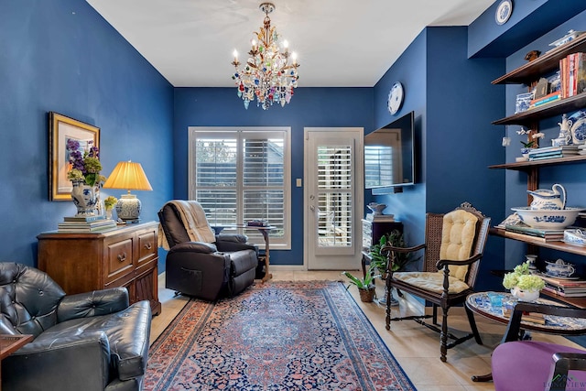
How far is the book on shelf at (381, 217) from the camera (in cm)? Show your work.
Endpoints: (365, 217), (394, 217)
Real size: about 33.1 cm
Size in pixels = 394 - 365 = 29 px
Focal length: about 310 px
Depth = focal length * real size / size in pixels = 310 * 33.1 / 29 = 353.8 cm
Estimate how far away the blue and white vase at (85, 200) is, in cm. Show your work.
Endpoints: (81, 180), (81, 217)
Real size: about 25.2 cm
Size in pixels = 217 - 180 = 37 px
Depth = focal length * real size / size in pixels = 310 * 25.2 / 37 = 211.1 cm
